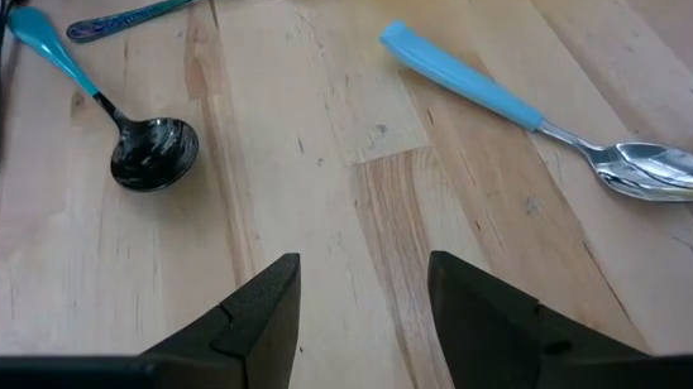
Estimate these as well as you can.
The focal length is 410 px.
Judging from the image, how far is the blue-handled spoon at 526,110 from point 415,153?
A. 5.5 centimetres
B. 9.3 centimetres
A.
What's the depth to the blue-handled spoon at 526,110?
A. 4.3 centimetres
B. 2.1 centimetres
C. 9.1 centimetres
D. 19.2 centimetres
D.
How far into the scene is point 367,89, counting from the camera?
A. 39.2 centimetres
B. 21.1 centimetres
B.
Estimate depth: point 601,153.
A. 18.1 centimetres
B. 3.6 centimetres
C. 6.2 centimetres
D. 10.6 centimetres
A.
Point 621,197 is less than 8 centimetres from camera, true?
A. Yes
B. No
B.
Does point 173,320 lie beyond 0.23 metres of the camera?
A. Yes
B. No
B.
